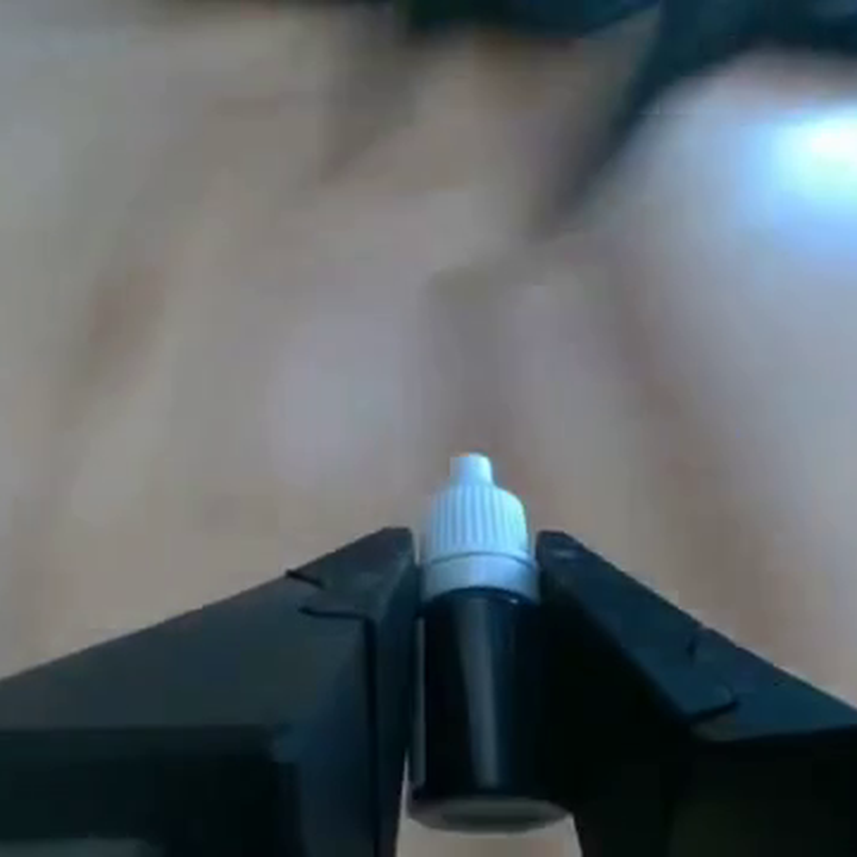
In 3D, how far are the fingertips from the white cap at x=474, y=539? 0.015 metres.
